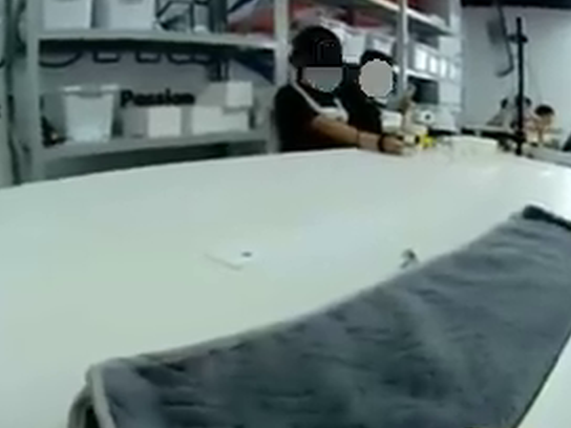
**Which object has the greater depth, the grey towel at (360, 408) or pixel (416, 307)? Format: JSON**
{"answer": "pixel (416, 307)"}

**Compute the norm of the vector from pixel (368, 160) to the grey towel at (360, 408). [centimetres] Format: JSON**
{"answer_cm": 115.4}

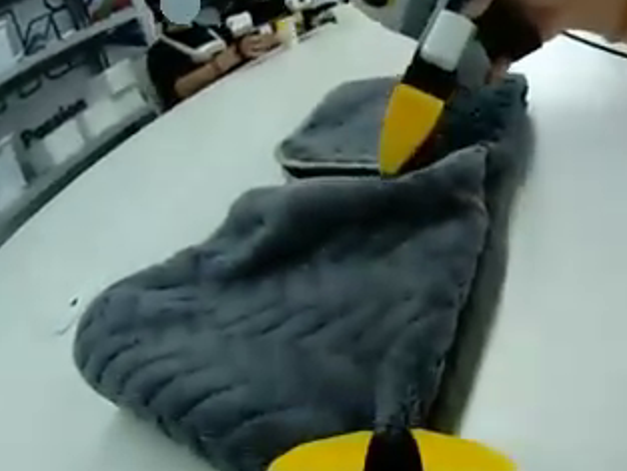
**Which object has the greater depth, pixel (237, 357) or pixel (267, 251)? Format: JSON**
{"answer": "pixel (267, 251)"}

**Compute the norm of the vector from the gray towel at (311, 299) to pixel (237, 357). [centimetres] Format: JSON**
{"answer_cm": 4.1}

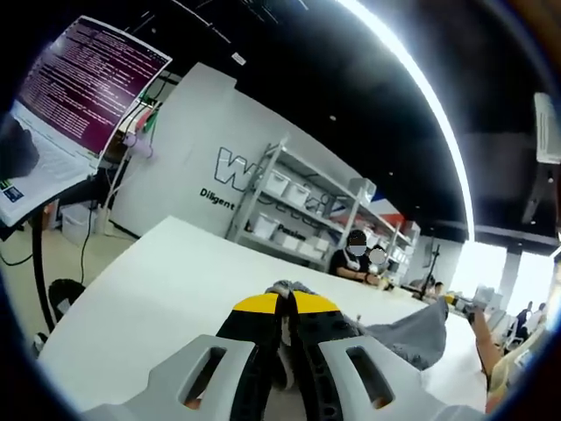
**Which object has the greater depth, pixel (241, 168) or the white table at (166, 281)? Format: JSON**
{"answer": "pixel (241, 168)"}

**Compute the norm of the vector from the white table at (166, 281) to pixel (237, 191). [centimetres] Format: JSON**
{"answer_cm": 243.2}

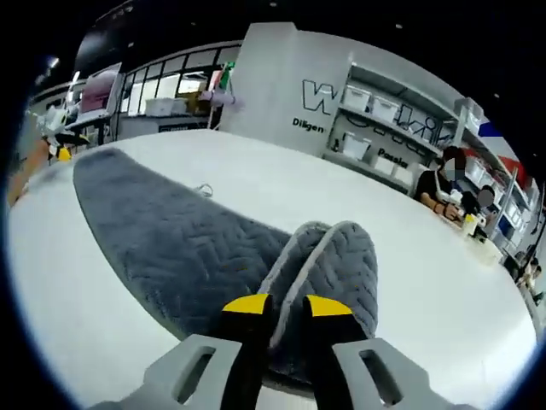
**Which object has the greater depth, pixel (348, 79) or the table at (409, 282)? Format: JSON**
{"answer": "pixel (348, 79)"}

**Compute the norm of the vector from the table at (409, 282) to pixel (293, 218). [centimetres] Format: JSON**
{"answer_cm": 21.6}

